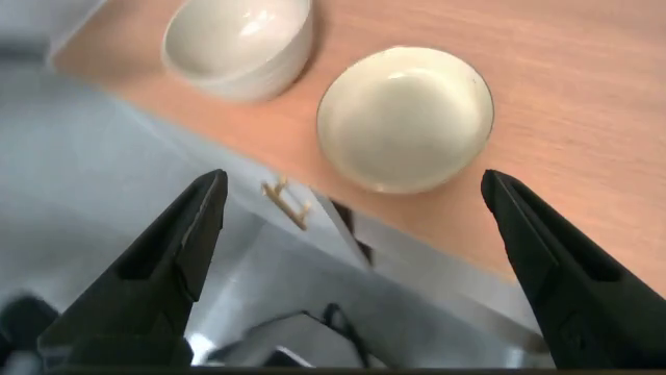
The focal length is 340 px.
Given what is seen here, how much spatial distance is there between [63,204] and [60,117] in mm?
156

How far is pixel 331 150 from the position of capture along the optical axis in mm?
296

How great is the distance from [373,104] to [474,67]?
10.0 centimetres

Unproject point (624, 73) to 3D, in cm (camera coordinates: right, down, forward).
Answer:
(24.6, -9.5, 28.3)

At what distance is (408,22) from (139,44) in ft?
1.128

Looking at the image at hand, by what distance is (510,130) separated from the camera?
0.278 meters

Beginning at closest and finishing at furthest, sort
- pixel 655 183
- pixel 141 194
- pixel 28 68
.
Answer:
pixel 655 183 < pixel 28 68 < pixel 141 194

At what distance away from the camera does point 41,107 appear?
49.1 centimetres

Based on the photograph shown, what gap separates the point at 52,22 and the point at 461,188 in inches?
22.43

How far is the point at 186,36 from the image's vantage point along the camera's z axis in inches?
14.13

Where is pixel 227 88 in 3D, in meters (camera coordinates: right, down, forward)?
(-0.092, -0.087, 0.300)

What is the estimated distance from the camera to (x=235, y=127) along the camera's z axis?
338 mm

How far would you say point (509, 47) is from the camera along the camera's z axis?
0.321 meters

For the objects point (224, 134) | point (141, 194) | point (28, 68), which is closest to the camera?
point (224, 134)

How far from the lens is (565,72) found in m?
0.295

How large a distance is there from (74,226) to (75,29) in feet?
1.107

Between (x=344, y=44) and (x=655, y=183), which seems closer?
(x=655, y=183)

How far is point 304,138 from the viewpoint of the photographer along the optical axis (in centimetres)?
31.5

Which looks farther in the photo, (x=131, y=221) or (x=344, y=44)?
(x=131, y=221)

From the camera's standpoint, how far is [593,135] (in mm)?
262

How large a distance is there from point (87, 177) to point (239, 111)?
41.0 cm

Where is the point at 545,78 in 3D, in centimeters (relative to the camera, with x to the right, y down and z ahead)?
(18.7, -9.4, 29.6)

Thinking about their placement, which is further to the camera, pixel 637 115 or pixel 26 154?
pixel 26 154
